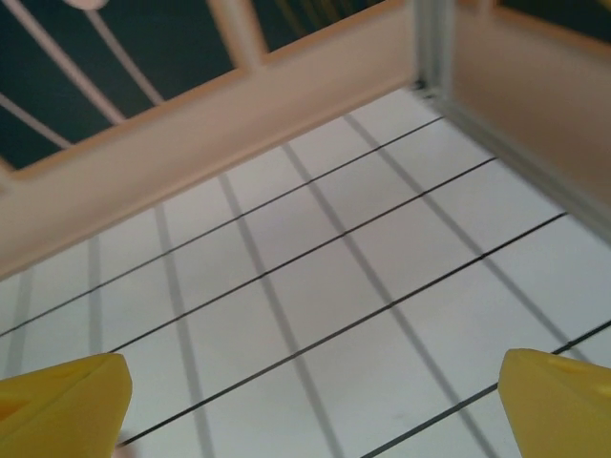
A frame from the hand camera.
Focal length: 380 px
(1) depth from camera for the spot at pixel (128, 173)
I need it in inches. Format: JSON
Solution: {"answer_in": 20.6}
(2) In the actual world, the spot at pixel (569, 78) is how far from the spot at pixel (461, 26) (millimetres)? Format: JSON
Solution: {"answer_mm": 173}
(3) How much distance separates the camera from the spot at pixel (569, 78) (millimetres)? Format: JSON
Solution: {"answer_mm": 377}
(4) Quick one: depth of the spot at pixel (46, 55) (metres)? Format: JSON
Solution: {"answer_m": 0.402}
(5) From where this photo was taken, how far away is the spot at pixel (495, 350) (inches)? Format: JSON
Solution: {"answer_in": 12.0}
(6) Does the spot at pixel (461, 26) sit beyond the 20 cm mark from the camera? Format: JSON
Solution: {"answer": true}
